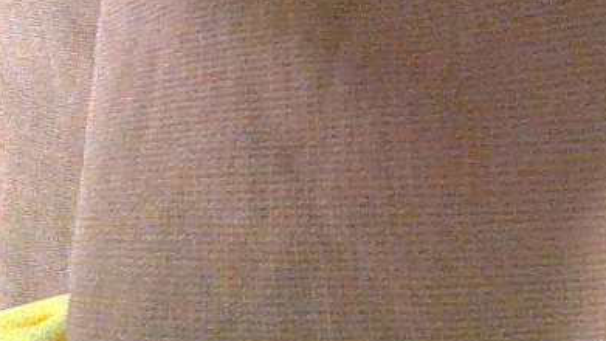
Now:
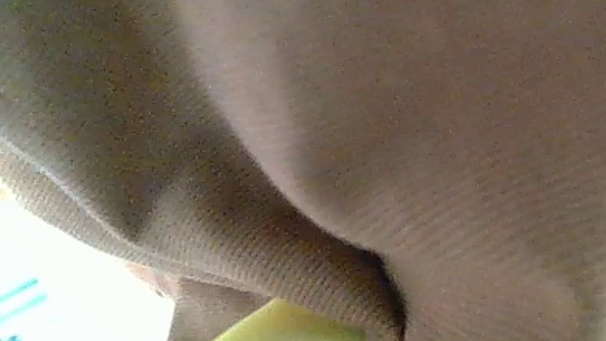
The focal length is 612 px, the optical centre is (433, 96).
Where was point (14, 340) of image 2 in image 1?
out of view
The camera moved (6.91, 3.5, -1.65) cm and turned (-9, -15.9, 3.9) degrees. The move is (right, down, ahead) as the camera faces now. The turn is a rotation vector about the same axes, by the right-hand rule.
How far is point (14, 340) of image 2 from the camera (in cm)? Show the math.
Same point in image 1: out of view, so can't triangulate
Depth by eye: about 61.8 cm
